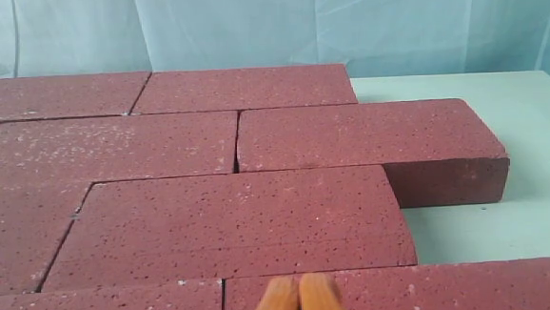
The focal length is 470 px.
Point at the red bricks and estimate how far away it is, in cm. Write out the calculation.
Position in the image: (238, 220)
Edge pixels: (68, 237), (402, 213)
Span in pixels = √((402 - 68)² + (237 - 213)²) = 335 px
True span ≈ 23.6 cm
Depth = focal length · true span / span in pixels = 470 · 23.6 / 335 = 33.1 cm
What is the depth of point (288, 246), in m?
0.315
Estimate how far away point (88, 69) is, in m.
0.696
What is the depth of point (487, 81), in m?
0.653
